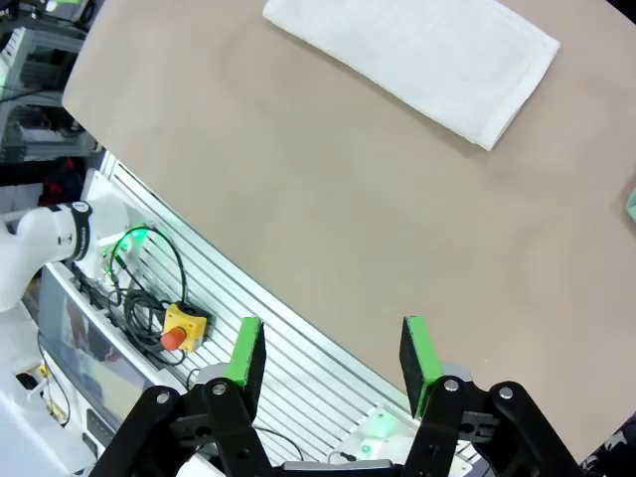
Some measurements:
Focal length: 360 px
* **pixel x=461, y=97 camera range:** 37.1 cm
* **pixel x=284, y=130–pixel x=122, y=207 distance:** 49.1 cm
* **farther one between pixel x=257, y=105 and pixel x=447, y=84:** pixel x=257, y=105
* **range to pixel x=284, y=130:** 44.7 cm
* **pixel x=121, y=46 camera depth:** 52.2 cm
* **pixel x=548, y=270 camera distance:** 36.8 cm
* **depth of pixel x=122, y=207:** 72.8 cm
